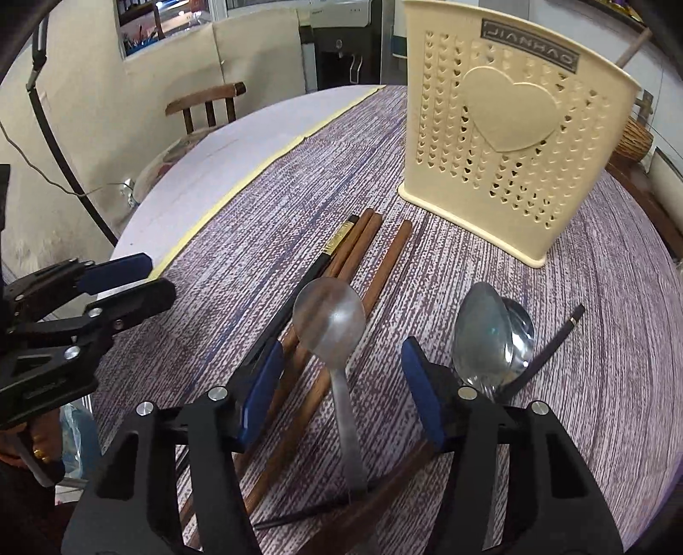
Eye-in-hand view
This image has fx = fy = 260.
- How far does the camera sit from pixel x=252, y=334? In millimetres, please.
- 140 mm
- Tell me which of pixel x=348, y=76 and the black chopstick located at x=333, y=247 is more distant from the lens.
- pixel x=348, y=76
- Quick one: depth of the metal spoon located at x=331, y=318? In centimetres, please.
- 12.7 cm
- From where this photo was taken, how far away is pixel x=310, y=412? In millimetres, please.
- 114 mm
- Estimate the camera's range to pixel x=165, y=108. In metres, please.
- 0.575 m
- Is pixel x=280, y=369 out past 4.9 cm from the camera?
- yes
